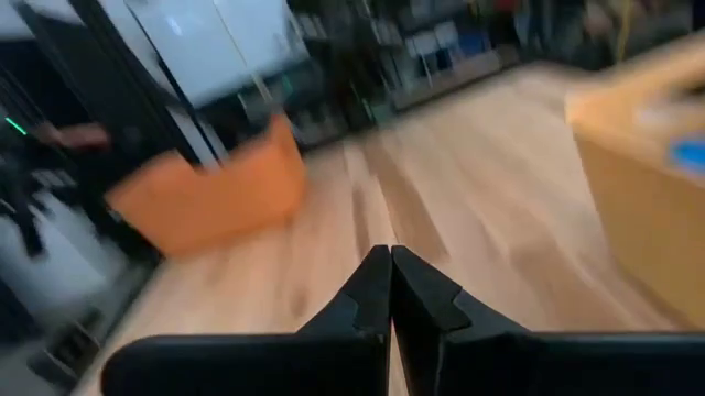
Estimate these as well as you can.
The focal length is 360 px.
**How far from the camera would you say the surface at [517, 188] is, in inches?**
About 14.9 inches.

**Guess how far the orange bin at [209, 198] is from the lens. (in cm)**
About 49.1 centimeters.

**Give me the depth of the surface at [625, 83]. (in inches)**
About 9.3 inches.

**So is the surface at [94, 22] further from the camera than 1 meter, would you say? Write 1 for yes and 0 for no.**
0

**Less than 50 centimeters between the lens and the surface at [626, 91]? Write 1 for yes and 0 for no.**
1

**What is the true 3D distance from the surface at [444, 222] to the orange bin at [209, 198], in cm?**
About 31.8 centimeters.

